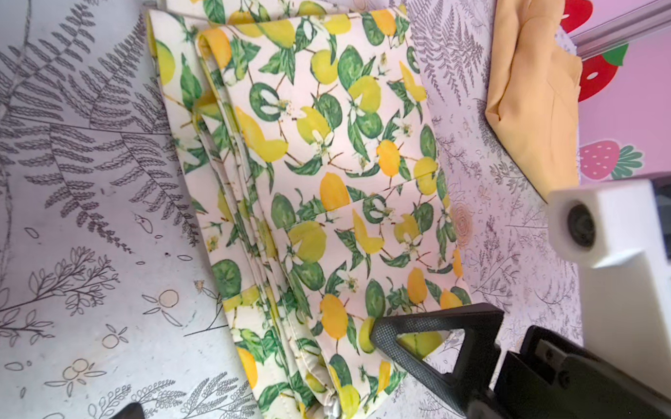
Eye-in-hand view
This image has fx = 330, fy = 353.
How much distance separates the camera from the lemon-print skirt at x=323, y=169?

18.9cm

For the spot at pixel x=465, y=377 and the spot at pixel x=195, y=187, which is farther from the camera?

the spot at pixel x=465, y=377

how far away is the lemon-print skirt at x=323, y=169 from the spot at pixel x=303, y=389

11.3cm

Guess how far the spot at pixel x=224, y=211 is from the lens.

16.2cm

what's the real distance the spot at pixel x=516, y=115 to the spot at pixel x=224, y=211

31.1cm

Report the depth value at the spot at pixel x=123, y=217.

13.6cm

